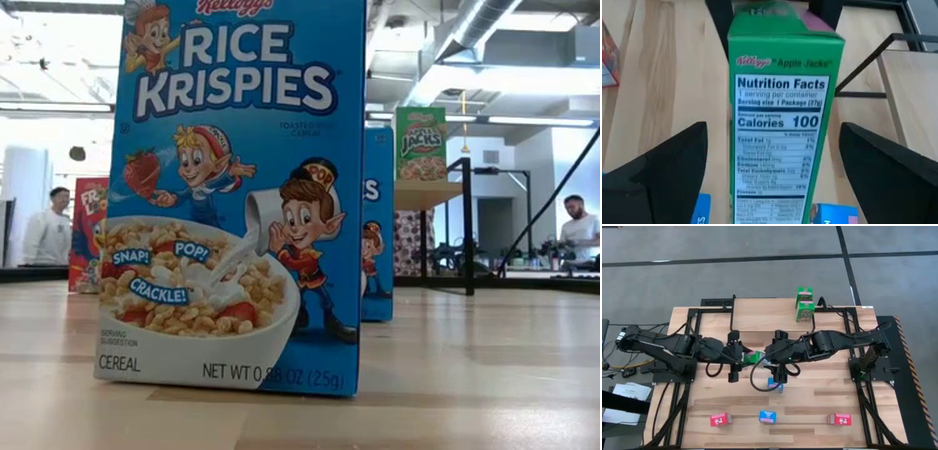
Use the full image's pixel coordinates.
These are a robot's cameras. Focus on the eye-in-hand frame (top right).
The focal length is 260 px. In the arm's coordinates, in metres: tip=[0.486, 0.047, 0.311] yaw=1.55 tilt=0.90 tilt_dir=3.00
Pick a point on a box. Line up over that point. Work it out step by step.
Box: at (783, 136)
Spot straight below the gripper: (776, 134)
Gap right in the picture ≈ 0.004 m
Gap up in the picture ≈ 0.000 m
Picture right, in the arm's axes = (cos(yaw), sin(yaw)) = (cos(1.55), sin(1.55)) = (0.021, 1.000)
Picture up, in the arm's axes = (-sin(yaw), cos(yaw)) = (-1.000, 0.021)
Move = gap right × picture right + gap up × picture up = 0.004 × (0.021, 1.000) + 0.000 × (-1.000, 0.021) = (0.000, 0.004) m
New position = tip + move = (0.486, 0.047) + (0.000, 0.004) = (0.486, 0.051) m
Distance to move = √(0.000² + 0.004²) = 0.004 m
Lined up before the move (within 0.02 m)? 0.004 < 0.02, so yes
